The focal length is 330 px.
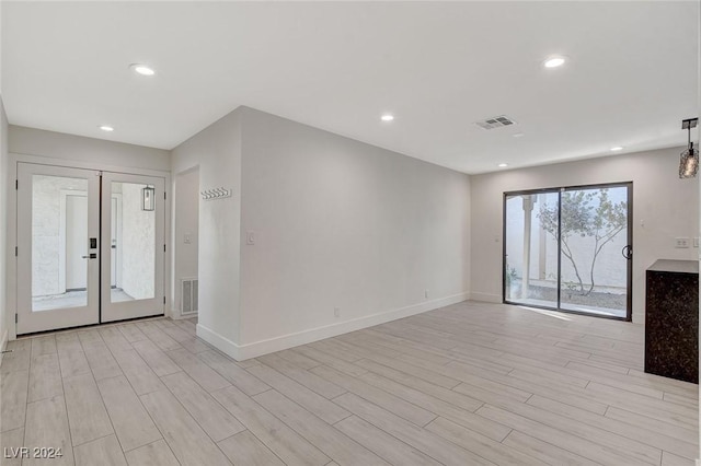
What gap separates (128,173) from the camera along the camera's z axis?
16.4ft

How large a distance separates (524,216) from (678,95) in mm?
3628

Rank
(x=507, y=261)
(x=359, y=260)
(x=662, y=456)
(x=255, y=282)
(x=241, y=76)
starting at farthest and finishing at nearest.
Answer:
(x=507, y=261), (x=359, y=260), (x=255, y=282), (x=241, y=76), (x=662, y=456)

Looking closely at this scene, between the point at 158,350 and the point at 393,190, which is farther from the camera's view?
the point at 393,190

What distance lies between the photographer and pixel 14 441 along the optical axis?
2127 mm

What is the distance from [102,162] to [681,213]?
339 inches

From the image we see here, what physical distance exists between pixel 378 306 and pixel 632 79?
3890 mm

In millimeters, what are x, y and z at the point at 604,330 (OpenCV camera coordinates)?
(3719, 1438, 4828)

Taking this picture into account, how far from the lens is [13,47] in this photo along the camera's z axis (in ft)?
7.93

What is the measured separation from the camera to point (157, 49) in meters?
2.46

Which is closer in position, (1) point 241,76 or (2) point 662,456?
(2) point 662,456

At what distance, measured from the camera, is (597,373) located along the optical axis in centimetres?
330

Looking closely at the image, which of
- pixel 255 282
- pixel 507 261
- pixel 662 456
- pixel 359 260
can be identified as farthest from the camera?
pixel 507 261

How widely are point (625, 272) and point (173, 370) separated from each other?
6739 mm

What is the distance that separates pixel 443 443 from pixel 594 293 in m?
5.21

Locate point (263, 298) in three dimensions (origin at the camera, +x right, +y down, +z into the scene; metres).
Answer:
(-0.98, 0.73, 3.69)

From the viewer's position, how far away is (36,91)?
3.16 m

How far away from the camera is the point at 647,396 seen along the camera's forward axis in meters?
2.81

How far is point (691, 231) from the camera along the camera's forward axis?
4836 mm

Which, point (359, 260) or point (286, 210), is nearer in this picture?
point (286, 210)

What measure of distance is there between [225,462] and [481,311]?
203 inches

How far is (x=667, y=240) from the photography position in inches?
199

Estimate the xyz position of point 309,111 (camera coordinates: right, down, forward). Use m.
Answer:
(-0.46, -1.36, 3.66)
